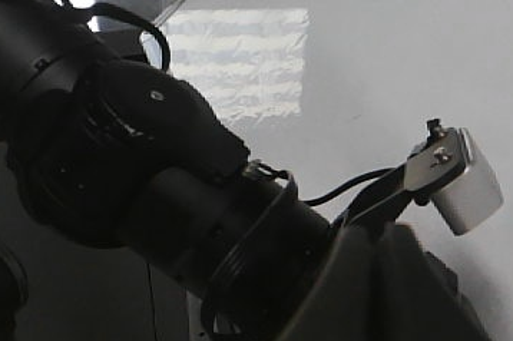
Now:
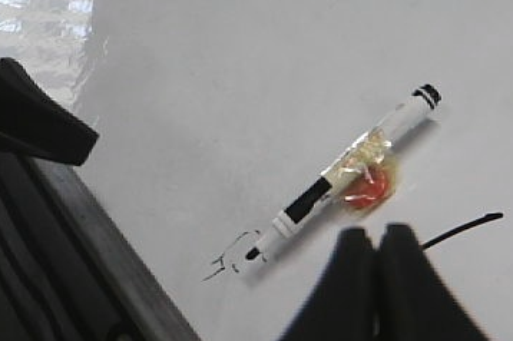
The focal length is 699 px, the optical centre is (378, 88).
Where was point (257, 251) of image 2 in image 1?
out of view
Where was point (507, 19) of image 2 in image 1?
out of view
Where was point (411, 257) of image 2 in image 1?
on the gripper
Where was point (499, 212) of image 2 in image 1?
out of view
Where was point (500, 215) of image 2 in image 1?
out of view
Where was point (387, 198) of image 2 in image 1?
out of view
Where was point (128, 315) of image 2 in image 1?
out of view
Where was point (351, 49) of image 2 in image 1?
out of view
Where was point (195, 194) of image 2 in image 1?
out of view
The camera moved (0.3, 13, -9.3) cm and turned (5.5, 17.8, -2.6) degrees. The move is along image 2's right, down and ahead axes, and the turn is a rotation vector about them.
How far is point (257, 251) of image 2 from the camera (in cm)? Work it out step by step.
Same point in image 1: out of view, so can't triangulate
Depth by eye ≈ 39.0 cm
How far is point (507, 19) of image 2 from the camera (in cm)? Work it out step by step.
Same point in image 1: out of view, so can't triangulate
Depth by eye ≈ 45.0 cm
